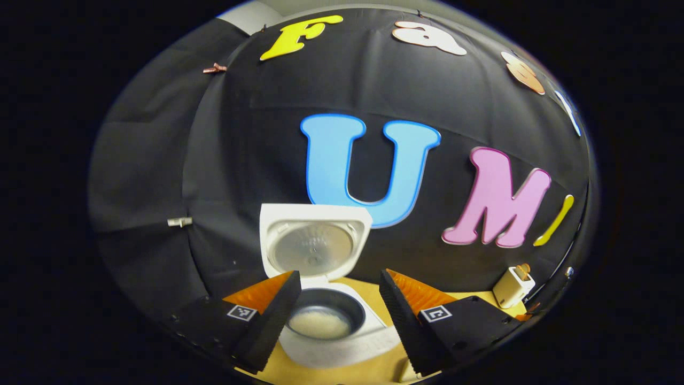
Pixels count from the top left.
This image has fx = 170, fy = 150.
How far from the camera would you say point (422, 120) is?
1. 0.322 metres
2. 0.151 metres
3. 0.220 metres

1

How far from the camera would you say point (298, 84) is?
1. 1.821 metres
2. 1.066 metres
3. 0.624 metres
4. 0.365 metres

4

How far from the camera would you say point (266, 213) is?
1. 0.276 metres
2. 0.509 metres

1

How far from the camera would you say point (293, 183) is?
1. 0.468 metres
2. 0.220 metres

1

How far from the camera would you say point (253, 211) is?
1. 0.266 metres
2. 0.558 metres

2

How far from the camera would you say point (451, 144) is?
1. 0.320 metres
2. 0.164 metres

1

